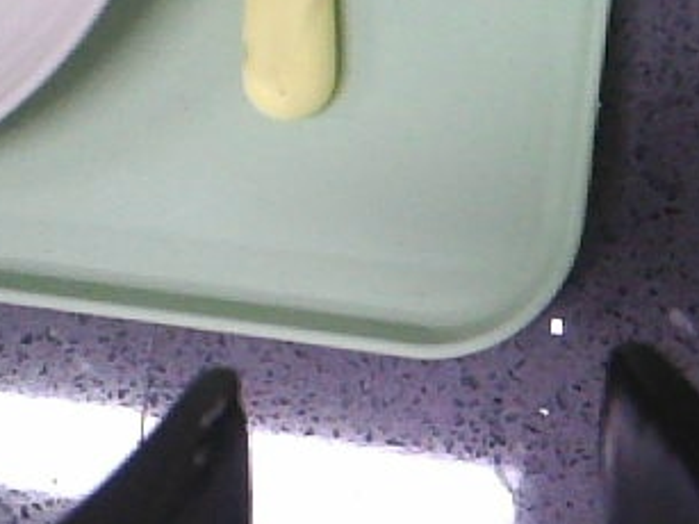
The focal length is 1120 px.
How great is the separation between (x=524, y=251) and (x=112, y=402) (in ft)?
0.343

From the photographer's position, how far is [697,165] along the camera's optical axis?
0.823 feet

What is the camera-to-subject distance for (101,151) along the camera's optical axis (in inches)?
10.69

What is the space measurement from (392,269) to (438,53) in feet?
0.169

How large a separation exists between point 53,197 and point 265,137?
53 millimetres

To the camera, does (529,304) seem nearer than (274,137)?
Yes

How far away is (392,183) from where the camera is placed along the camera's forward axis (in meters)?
0.260

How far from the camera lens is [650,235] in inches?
9.97

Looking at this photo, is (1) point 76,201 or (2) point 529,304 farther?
(1) point 76,201

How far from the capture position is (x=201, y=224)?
268mm

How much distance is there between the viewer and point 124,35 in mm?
269

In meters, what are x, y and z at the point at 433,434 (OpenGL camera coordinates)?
(0.020, -0.039, -0.264)

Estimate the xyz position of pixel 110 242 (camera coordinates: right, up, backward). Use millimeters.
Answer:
(-57, 5, -271)

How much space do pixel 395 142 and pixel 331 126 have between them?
0.016m

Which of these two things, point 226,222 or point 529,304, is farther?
point 226,222

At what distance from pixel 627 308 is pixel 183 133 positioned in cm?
11.2

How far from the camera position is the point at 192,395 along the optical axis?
10.8 cm

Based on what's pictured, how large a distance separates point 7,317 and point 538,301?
0.128 metres

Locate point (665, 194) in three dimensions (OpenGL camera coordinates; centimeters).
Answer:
(7.2, 1.5, -25.2)

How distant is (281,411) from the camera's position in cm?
26.9

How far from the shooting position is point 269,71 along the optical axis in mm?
259
